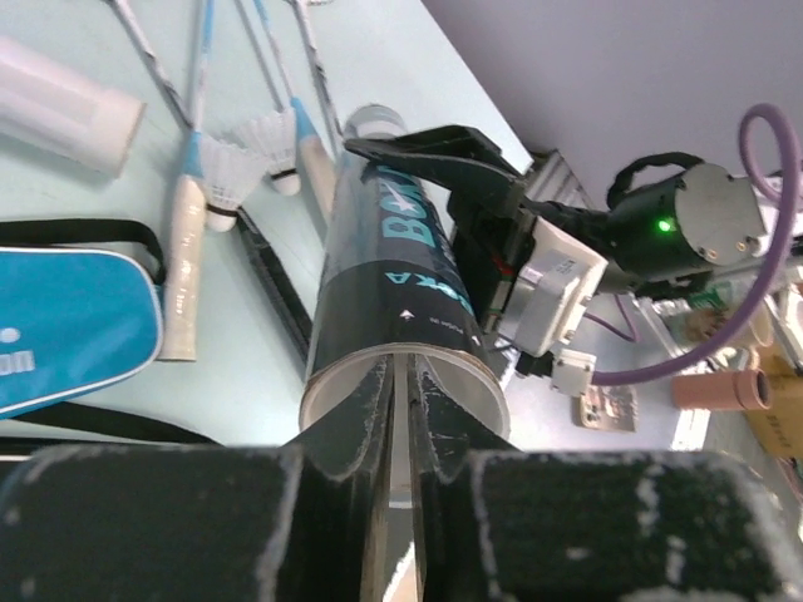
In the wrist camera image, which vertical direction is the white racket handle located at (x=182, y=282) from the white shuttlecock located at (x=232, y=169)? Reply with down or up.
down
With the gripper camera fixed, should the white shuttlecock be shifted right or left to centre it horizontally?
right
